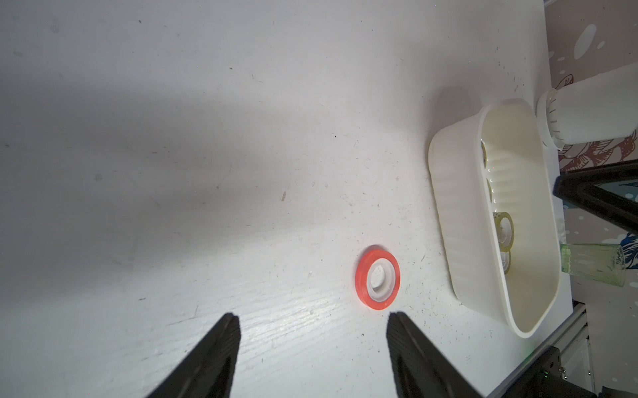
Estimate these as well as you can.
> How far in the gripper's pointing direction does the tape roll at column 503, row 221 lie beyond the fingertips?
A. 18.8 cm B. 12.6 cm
A.
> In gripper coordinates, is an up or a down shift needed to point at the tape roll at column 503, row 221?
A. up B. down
B.
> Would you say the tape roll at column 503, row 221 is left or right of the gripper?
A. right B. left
A.
